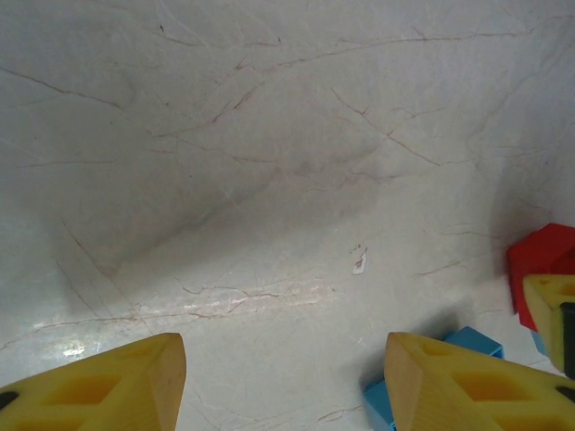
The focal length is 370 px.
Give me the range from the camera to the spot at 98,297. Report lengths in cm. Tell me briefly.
The camera is separated from the spot at 98,297 by 11.3 cm.

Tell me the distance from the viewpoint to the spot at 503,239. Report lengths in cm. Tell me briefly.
The distance from the camera to the spot at 503,239 is 18.3 cm.

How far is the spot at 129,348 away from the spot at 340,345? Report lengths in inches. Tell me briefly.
Straight-line distance, the spot at 129,348 to the spot at 340,345: 3.9 in.

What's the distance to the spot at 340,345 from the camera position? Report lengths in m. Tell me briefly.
The estimated depth of the spot at 340,345 from the camera is 0.156 m.

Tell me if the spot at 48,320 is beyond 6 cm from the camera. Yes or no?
Yes

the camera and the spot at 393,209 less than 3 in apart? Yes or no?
No

